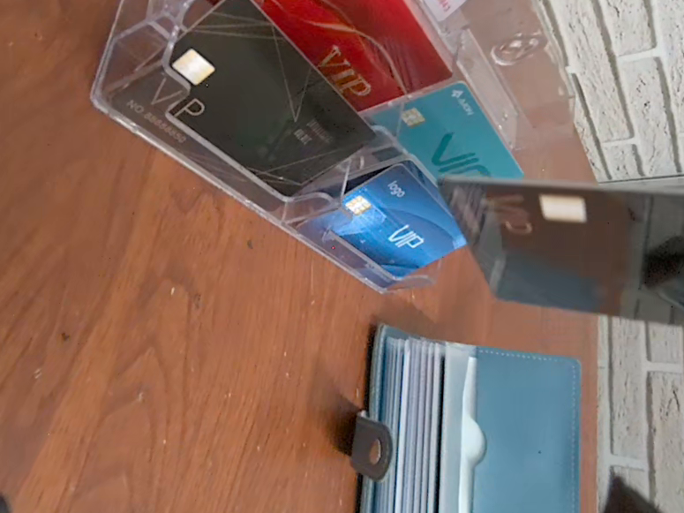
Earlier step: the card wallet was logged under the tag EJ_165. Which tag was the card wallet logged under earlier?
EJ_165
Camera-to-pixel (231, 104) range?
0.194 metres
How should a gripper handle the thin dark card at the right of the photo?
Hold it gently by its edges and keep it flat so it doesn't bend or slip.
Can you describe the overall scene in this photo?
A clear plastic holder with several colourful cards sits on a brown wood-grain surface, and another dark card is at the right of the view. An open blue card wallet with clear sleeves and a snap strap lies nearby. A white brick-patterned surface runs along the right side.
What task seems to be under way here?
Cards seem to be being moved between the clear holder and the card wallet.
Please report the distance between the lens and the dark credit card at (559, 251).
0.147 metres
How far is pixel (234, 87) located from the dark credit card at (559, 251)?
0.109 metres
